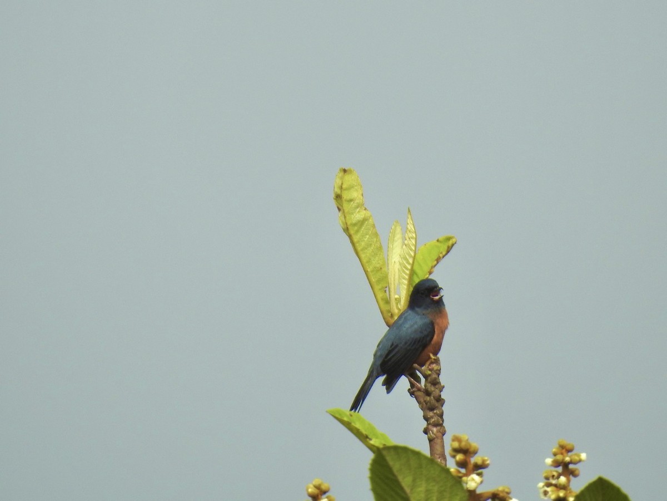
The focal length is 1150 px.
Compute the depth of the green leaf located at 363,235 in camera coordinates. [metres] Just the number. 0.819
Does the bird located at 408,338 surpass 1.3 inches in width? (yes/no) yes
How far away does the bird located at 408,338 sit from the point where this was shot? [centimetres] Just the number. 97.3
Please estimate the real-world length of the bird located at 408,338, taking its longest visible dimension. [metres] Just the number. 0.130
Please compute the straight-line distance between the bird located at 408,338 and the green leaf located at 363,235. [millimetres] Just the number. 180
